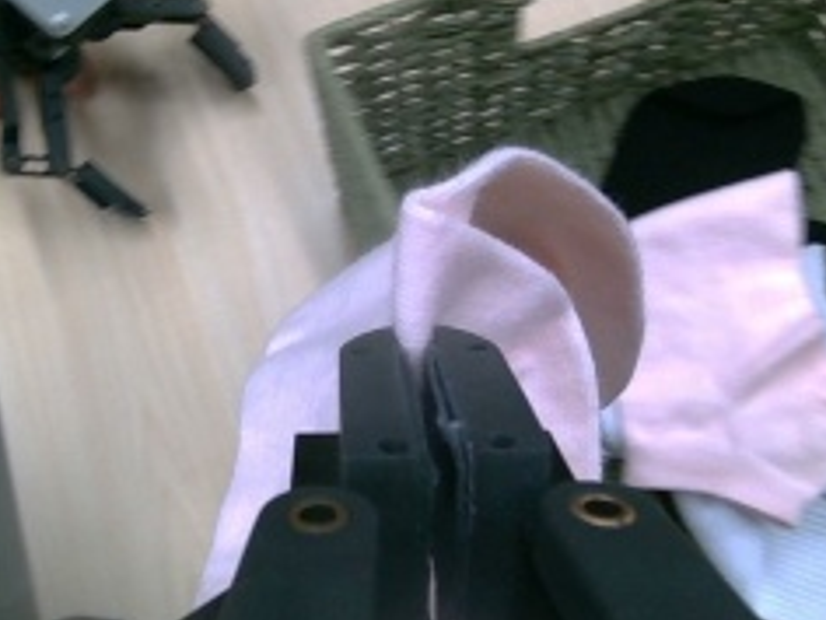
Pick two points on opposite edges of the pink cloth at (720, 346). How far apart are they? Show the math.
True size ≈ 12.9 cm
Edges: (673, 205), (778, 520)
Apparent size = √((778 - 673)² + (520 - 205)²) = 332 px
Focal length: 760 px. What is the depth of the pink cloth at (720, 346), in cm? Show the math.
Distance = focal length × true size / apparent size = 760 × 12.9 / 332 = 29.5 cm
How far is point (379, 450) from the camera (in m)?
0.080
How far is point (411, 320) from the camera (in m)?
0.119
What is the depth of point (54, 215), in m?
0.414
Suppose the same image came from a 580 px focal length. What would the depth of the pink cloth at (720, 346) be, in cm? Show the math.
Distance = focal length × true size / apparent size = 580 × 12.9 / 332 = 22.5 cm
